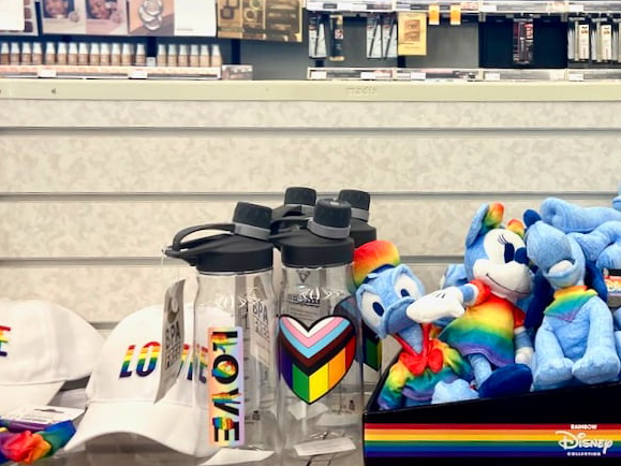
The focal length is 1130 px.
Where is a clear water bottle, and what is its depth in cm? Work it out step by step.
Position in the image: (318, 339)
Endpoints: (318, 200), (321, 464)
Size in pixels = sqrt((321 - 318)^2 + (464 - 200)^2) = 264 px
Actual size ≈ 26.1 cm
Depth = focal length * actual size / size in pixels = 1130 * 26.1 / 264 = 111.7 cm
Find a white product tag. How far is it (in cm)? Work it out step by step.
Position in the image: (173, 337)
Endpoints: (160, 401), (178, 280)
Size in pixels = sqrt((178 - 160)^2 + (401 - 280)^2) = 122 px
Actual size ≈ 11.8 cm
Depth = focal length * actual size / size in pixels = 1130 * 11.8 / 122 = 109.3 cm
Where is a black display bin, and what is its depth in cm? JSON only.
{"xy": [611, 424], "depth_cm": 102.6}
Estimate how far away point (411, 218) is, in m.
1.377
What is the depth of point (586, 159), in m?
1.368
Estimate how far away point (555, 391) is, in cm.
102.1
